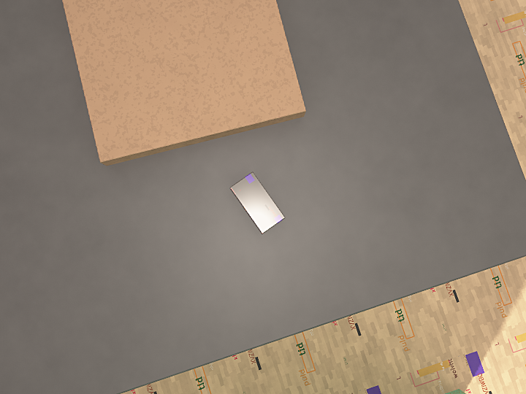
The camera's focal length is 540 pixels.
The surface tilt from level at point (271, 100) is 0 deg.
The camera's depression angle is 85 deg.
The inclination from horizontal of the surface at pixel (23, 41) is 0 deg.
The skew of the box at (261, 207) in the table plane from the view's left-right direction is 55 deg.
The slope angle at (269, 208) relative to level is 0 deg.
